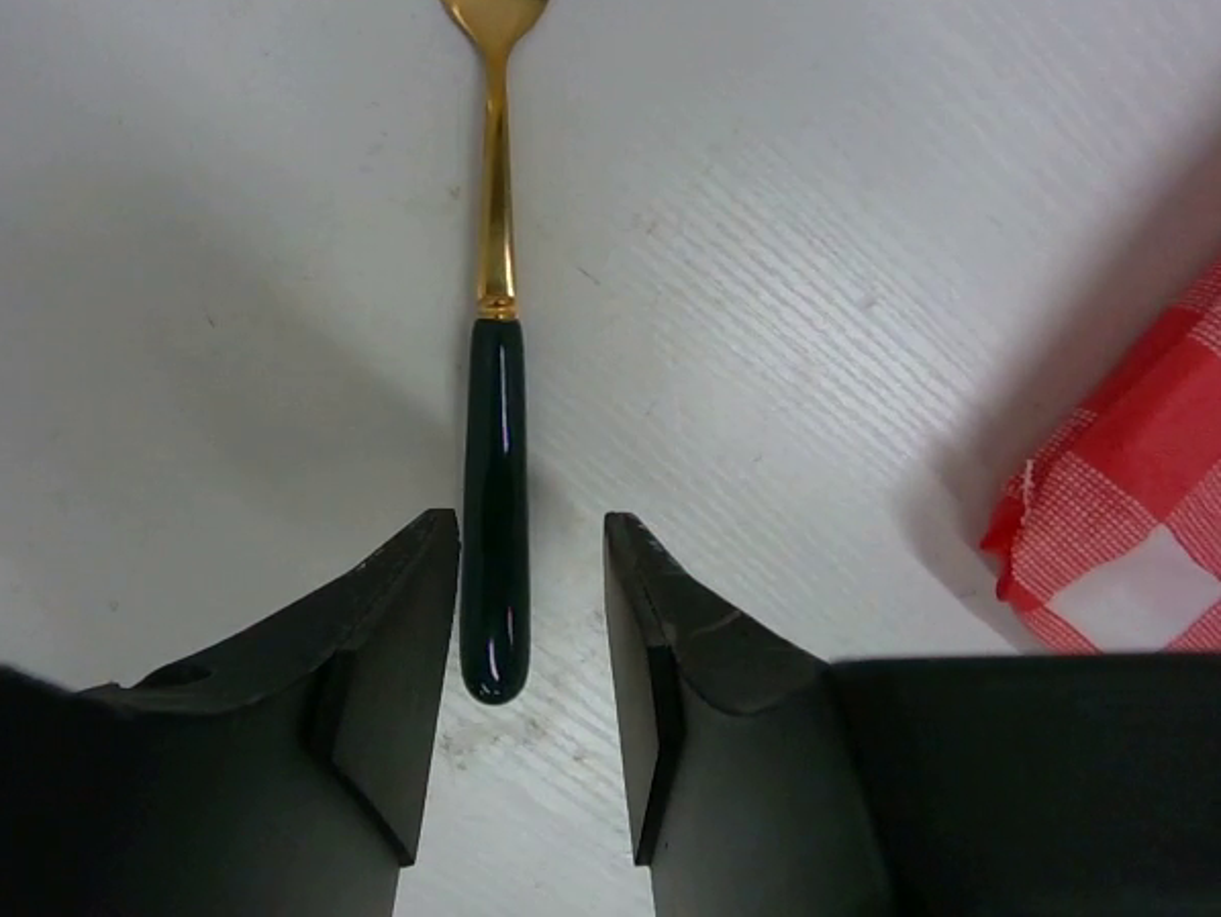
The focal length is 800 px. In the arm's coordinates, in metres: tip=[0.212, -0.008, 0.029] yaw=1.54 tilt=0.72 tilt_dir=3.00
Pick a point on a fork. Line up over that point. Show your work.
Fork: at (497, 244)
Going straight down, the gripper lands at: (537, 505)
Offset right in the picture ≈ -0.007 m
Offset up in the picture ≈ 0.052 m
Picture right, in the arm's axes = (cos(yaw), sin(yaw)) = (cos(1.54), sin(1.54)) = (0.031, 1.000)
Picture up, in the arm's axes = (-sin(yaw), cos(yaw)) = (-1.000, 0.031)
Move = offset right × picture right + offset up × picture up = -0.007 × (0.031, 1.000) + 0.052 × (-1.000, 0.031) = (-0.052, -0.005) m
Goal = tip + move = (0.212, -0.008) + (-0.052, -0.005) = (0.160, -0.013) m
Distance to move = √((-0.052)² + (-0.005)²) = 0.052 m
Lined up before moving (within 0.02 m)? 0.052 ≥ 0.02, so no
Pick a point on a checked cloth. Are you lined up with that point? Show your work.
Checked cloth: at (1140, 489)
Going straight down, the gripper lands at: (537, 505)
Offset right in the picture ≈ 0.116 m
Offset up in the picture ≈ 0.004 m
Picture right, in the arm's axes = (cos(yaw), sin(yaw)) = (cos(1.54), sin(1.54)) = (0.031, 1.000)
Picture up, in the arm's axes = (-sin(yaw), cos(yaw)) = (-1.000, 0.031)
Move = offset right × picture right + offset up × picture up = 0.116 × (0.031, 1.000) + 0.004 × (-1.000, 0.031) = (0.000, 0.116) m
Goal = tip + move = (0.212, -0.008) + (0.000, 0.116) = (0.212, 0.108) m
Distance to move = √(0.000² + 0.116²) = 0.116 m
Lined up (within 0.02 m)? 0.116 ≥ 0.02, so no
